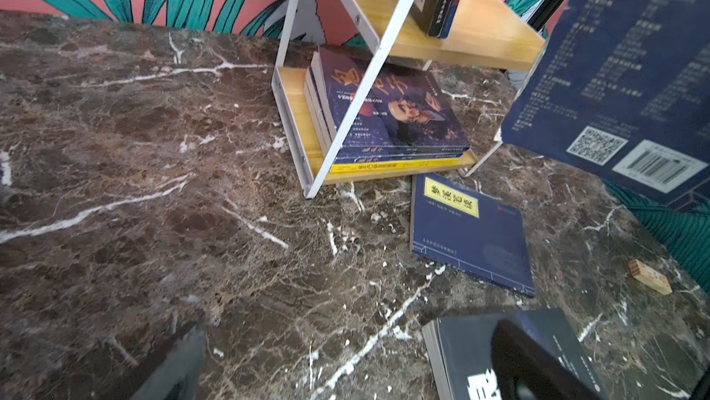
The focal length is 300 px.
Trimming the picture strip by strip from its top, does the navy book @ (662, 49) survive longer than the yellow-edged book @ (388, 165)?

no

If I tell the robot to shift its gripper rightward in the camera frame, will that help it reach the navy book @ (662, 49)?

yes

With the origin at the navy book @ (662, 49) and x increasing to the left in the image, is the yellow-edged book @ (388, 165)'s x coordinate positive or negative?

positive

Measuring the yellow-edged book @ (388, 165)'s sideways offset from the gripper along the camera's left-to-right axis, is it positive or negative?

positive

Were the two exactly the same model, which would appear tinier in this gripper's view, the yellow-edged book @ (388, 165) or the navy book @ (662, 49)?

the yellow-edged book

